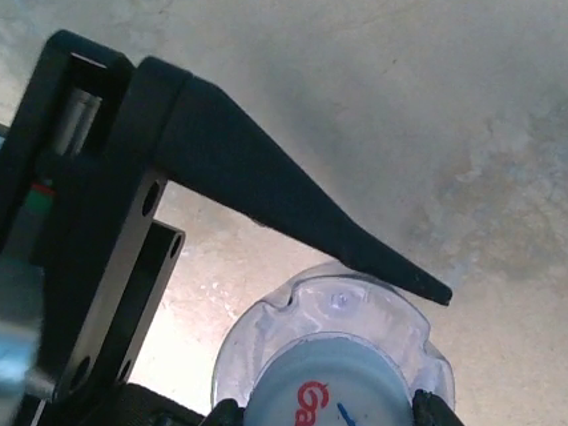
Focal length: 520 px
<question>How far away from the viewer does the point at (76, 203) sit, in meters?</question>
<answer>0.106 meters</answer>
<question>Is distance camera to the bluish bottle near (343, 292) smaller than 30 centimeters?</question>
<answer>yes</answer>
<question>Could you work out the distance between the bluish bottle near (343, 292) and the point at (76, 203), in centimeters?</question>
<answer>5.9 centimeters</answer>
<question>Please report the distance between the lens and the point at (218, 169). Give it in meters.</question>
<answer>0.108 meters</answer>
